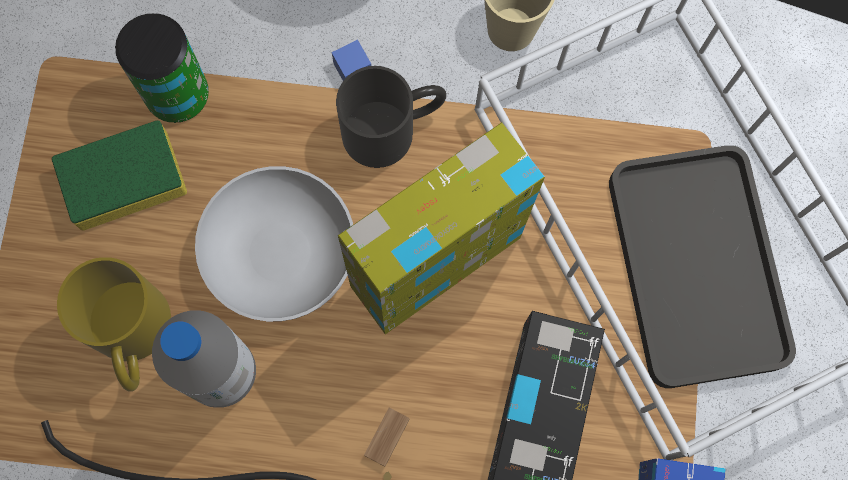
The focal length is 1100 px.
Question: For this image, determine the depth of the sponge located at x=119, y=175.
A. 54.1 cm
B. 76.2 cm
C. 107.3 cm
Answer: C

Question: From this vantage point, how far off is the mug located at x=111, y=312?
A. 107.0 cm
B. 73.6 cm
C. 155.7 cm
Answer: A

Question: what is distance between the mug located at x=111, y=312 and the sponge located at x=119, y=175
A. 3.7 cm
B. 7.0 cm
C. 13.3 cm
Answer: C

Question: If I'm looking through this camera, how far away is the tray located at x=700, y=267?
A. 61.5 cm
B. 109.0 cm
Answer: B

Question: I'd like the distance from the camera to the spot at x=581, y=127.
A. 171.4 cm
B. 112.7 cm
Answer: B

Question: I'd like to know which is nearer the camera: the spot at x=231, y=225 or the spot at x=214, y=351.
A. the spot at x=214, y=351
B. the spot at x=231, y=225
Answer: A

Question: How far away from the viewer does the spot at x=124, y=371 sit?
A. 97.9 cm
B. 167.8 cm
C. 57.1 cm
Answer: A

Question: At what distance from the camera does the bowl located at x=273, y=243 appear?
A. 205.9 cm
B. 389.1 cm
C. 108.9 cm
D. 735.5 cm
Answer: C

